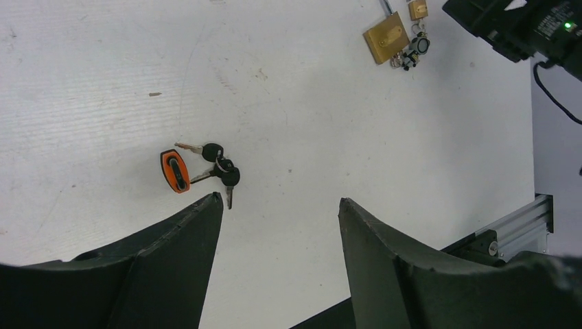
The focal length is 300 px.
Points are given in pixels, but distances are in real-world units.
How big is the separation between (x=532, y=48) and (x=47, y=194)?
55.3 cm

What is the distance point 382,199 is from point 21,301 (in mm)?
468

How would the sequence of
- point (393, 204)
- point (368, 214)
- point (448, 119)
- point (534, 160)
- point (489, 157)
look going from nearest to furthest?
point (368, 214), point (393, 204), point (448, 119), point (489, 157), point (534, 160)

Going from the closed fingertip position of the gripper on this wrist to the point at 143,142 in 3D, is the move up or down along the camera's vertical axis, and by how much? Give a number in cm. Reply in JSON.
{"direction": "up", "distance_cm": 4.4}

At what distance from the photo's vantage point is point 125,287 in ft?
0.215

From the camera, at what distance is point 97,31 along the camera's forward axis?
0.294 m

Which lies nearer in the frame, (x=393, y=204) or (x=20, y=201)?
(x=20, y=201)

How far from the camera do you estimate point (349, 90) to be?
0.425 meters

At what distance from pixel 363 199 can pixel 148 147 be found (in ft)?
1.007

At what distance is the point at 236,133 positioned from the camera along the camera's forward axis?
0.363 meters

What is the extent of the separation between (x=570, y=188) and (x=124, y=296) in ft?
2.829

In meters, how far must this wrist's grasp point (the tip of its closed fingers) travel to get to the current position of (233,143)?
0.227

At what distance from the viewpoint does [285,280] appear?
0.413 metres

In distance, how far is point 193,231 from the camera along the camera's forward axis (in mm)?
108

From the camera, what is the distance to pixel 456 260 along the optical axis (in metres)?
0.073

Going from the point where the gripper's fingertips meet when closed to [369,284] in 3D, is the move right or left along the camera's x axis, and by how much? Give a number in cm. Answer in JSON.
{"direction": "right", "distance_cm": 3.0}

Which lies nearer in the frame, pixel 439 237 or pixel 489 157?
pixel 439 237

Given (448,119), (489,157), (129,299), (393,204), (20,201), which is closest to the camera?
(129,299)

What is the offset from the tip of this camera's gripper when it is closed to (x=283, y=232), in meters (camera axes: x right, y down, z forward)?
(-0.003, 0.070, 0.255)

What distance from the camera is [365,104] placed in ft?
1.441

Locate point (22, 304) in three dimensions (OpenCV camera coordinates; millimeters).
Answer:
(-41, 21, 45)

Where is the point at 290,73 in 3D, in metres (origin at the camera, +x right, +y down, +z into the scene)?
(0.002, -0.123, 0.385)

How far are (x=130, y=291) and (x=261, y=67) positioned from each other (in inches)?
13.26

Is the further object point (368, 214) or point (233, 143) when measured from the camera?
point (233, 143)

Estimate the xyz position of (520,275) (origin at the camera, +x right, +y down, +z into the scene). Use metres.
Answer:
(0.029, 0.013, 0.036)

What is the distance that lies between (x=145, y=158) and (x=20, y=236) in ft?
0.442

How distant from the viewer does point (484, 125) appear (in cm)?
56.0
